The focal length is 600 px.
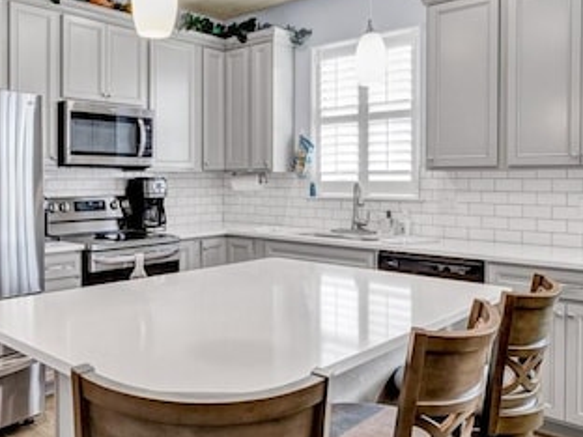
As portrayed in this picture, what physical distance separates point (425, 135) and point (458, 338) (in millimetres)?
3049

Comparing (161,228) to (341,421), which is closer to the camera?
(341,421)

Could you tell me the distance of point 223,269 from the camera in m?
2.59

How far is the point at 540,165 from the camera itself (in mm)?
3560

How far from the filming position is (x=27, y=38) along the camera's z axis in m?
3.43

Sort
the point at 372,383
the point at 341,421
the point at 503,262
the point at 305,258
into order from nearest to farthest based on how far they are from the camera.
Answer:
the point at 341,421 < the point at 372,383 < the point at 503,262 < the point at 305,258

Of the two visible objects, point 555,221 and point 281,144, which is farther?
point 281,144

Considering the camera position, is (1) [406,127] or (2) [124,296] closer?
(2) [124,296]

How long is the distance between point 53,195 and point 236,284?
2249mm

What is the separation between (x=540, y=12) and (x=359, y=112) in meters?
1.42

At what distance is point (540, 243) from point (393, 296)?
6.69 feet

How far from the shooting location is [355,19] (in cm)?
457

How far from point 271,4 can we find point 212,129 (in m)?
1.17

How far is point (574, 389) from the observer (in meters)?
3.27

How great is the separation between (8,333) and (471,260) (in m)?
2.64

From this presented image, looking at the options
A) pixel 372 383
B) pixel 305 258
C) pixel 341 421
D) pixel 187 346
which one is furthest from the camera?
pixel 305 258

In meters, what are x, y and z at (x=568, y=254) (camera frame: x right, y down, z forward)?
(1.42, 0.18, 3.48)

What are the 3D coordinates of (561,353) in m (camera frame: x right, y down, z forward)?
(1.29, 0.66, 3.29)

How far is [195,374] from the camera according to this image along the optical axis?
1.25 metres

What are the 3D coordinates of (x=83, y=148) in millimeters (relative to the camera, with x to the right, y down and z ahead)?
(-1375, -461, 3745)

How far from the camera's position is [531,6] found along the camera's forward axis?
3518mm

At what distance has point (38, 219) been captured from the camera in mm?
3013

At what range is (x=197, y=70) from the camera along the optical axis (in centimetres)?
471
